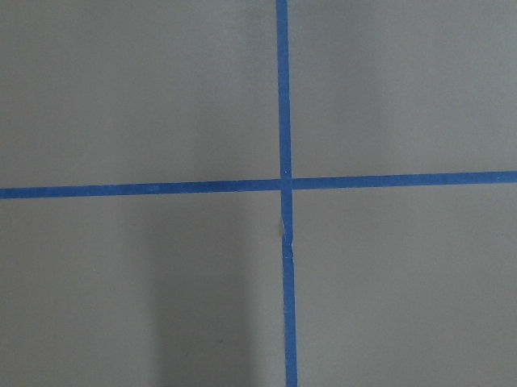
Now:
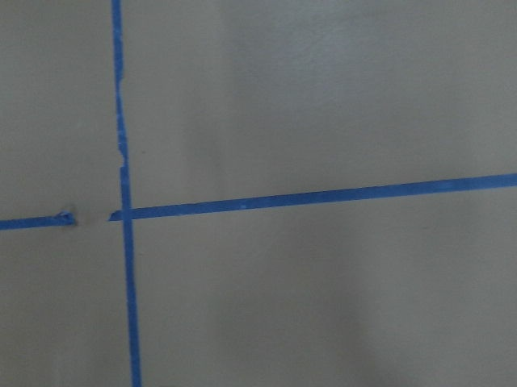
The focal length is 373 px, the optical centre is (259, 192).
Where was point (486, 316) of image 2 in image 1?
[137, 301]
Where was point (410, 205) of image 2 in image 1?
[90, 207]
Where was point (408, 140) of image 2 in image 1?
[93, 151]
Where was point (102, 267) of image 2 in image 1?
out of view
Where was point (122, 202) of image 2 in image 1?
out of view
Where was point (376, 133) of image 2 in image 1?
[69, 143]
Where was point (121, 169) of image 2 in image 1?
out of view
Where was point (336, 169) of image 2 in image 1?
[34, 171]
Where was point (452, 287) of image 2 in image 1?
[115, 276]
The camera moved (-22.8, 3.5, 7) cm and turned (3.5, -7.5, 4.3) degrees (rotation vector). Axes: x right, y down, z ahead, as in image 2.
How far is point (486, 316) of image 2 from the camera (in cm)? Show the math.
In image 1: (137, 301)
Lens distortion: small
Without the rotation = (137, 301) rotated by (-3.5, 7.5, -4.3) degrees = (196, 329)
Shift in x = 196 - 486 = -290 px
Pixels from centre = 196 - 259 = -63 px
Depth = (focal length × move right - pixels from centre × move ahead) / shift = (373 × (-22.8) - (-63) × 7) / (-290) = (-8504.4 - (-441)) / (-290) = -8063.4 / (-290) = 27.8 cm
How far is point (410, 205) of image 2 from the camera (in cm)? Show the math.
In image 1: (90, 207)
Lens distortion: small
Without the rotation = (90, 207) rotated by (-3.5, 7.5, -4.3) degrees = (147, 239)
Shift in x = 147 - 410 = -263 px
Pixels from centre = 147 - 259 = -112 px
Depth = (focal length × move right - pixels from centre × move ahead) / shift = (373 × (-22.8) - (-112) × 7) / (-263) = (-8504.4 - (-784)) / (-263) = -7720.4 / (-263) = 29.4 cm
